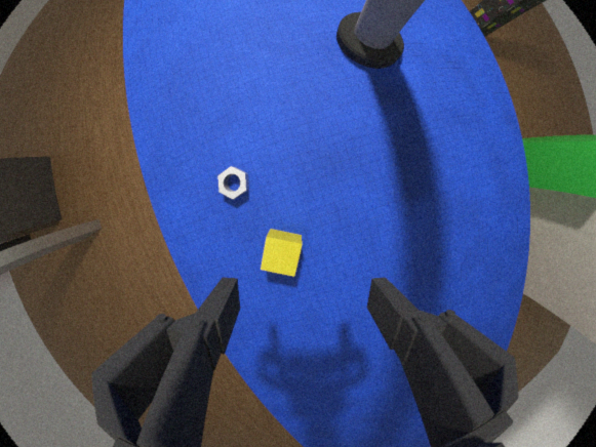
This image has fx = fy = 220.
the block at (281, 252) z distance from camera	229 mm
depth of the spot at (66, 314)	1147 mm
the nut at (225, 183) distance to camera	241 mm
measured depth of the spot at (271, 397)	330 mm
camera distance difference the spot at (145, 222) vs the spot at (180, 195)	722 mm
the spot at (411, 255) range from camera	272 mm
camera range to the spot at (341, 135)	241 mm
